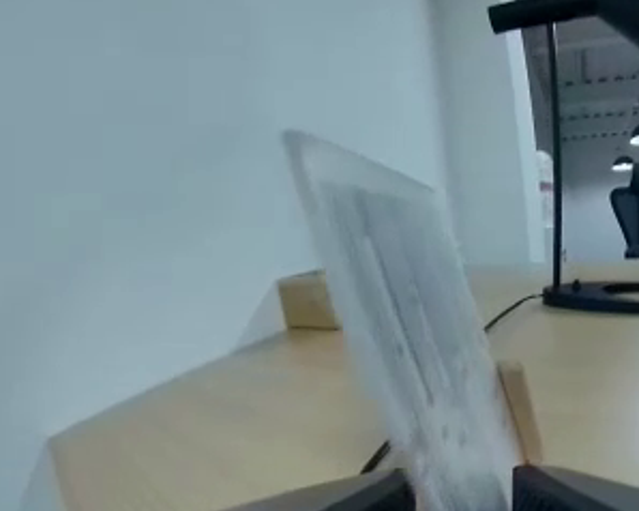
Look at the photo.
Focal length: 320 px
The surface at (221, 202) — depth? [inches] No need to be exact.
Seen from the camera, the surface at (221, 202) lies at a depth of 20 inches.
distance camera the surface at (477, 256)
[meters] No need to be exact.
Along the camera's viewing axis, the surface at (477, 256) is 1.15 meters out.
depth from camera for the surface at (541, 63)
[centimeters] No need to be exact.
Seen from the camera, the surface at (541, 63) lies at a depth of 283 centimeters.
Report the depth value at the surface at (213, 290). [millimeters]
Along the camera's viewing axis, the surface at (213, 290) is 477 millimeters out.
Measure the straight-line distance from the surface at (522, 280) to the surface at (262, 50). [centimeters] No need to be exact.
Measured in 3D, the distance from the surface at (522, 280) to the surface at (262, 50) is 65 centimeters.
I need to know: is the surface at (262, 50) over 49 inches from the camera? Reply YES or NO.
NO
